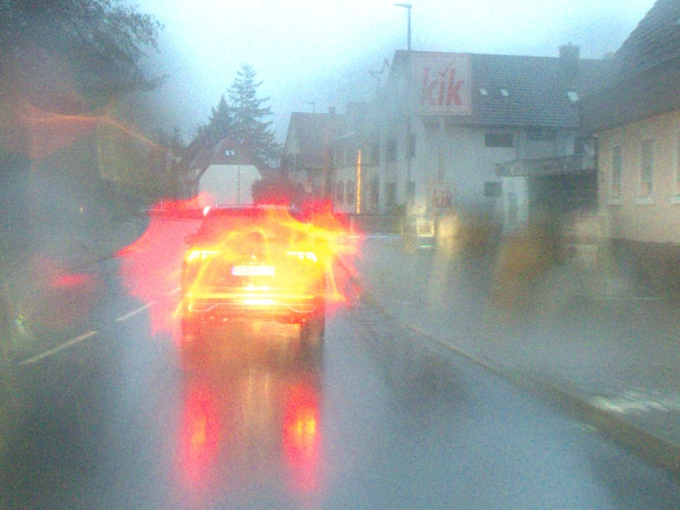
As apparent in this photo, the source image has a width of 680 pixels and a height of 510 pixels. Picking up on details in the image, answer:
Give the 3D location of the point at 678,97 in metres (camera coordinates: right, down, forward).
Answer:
(6.27, -2.78, 19.87)

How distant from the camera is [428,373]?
36.8m

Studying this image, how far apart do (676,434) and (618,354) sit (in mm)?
4453

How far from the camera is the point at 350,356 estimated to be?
12.3 metres

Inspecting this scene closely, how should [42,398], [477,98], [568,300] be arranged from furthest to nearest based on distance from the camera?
[477,98], [568,300], [42,398]

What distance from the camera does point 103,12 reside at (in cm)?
2604

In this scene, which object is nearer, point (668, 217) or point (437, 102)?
point (668, 217)

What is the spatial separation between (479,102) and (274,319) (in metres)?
25.4

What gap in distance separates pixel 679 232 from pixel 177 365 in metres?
12.7

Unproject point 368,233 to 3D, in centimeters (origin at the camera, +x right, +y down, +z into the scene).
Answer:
(154, -112, 5831)

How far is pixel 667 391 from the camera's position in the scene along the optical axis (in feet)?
28.3

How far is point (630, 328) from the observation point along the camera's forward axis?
1376cm

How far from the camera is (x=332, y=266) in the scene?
12.4 m

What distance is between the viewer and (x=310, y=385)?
41.1 feet

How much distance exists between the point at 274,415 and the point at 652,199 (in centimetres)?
1333

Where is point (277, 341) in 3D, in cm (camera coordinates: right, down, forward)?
(-73, 95, 1240)

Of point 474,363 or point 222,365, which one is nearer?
point 474,363

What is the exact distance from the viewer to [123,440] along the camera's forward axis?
7.33 meters

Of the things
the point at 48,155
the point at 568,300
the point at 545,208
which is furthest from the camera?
the point at 545,208

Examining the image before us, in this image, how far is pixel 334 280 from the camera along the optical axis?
12564mm

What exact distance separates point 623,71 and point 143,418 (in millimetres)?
18077

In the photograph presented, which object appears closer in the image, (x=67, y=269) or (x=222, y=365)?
(x=222, y=365)

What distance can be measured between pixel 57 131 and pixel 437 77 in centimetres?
1289
